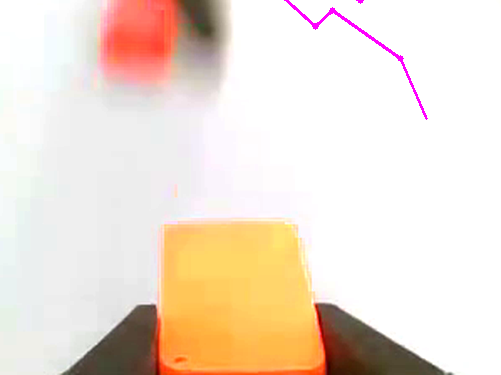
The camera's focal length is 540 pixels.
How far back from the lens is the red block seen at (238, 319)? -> 9.7 cm.
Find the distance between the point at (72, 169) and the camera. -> Its depth is about 22.3 cm.
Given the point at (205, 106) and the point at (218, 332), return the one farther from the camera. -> The point at (205, 106) is further away.
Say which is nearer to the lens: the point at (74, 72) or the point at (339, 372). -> It's the point at (339, 372).
